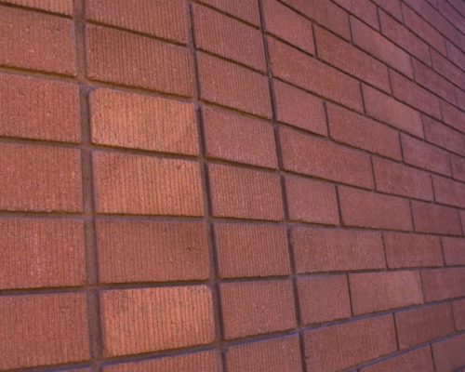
distance camera to the red brick at (152, 251)	709 millimetres
depth of the weathered brick at (157, 314)	703 millimetres
estimated depth of the spot at pixel (33, 105)	671 millimetres
nearer of the spot at pixel (71, 167) and the spot at pixel (185, 15)	the spot at pixel (71, 167)
the spot at pixel (142, 220) camera distance	711 millimetres
measured distance the red brick at (152, 251) to the spot at pixel (71, 167)	103 millimetres
true distance the spot at pixel (142, 220) to the weathered brick at (157, 314)	83 millimetres
